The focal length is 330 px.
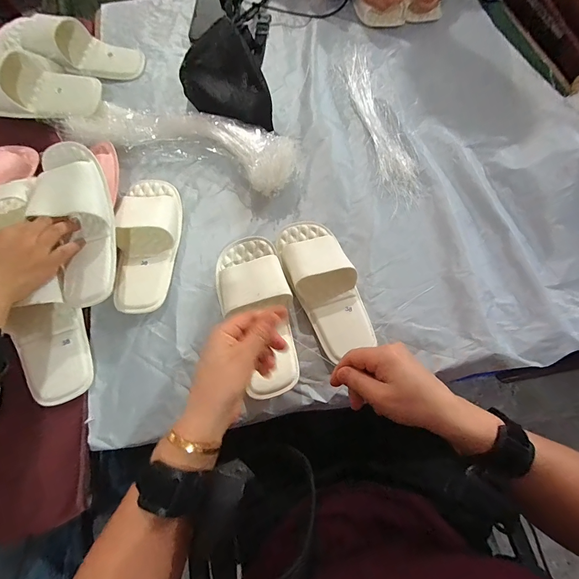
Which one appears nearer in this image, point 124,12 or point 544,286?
point 544,286

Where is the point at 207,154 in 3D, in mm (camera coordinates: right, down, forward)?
(-146, -239, 587)

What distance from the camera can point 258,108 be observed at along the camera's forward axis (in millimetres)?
595

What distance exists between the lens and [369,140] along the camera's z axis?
0.60 meters

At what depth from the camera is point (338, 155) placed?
597 mm

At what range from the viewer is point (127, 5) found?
76.7 cm

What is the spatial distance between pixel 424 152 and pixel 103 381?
63.2 cm

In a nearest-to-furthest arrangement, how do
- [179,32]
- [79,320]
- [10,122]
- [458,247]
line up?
[79,320], [458,247], [10,122], [179,32]

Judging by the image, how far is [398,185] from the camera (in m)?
0.57

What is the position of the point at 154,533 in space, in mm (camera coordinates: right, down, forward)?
(-110, 198, 269)

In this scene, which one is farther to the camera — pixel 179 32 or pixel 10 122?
pixel 179 32

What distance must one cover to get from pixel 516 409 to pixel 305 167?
41.51 inches

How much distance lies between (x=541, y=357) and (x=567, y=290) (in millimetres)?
117

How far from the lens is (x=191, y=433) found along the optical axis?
0.935 ft

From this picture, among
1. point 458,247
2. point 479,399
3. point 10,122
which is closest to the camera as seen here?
point 458,247

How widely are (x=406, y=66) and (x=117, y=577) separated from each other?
90.3 cm

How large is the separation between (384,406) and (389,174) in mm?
413

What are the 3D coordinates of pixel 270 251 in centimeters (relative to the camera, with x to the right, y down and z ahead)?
(-2.9, -5.8, 50.4)

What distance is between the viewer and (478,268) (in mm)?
502

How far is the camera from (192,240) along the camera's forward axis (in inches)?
20.76

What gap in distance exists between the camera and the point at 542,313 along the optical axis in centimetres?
48.5

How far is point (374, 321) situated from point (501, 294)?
0.20m

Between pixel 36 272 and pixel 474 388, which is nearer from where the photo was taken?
pixel 36 272
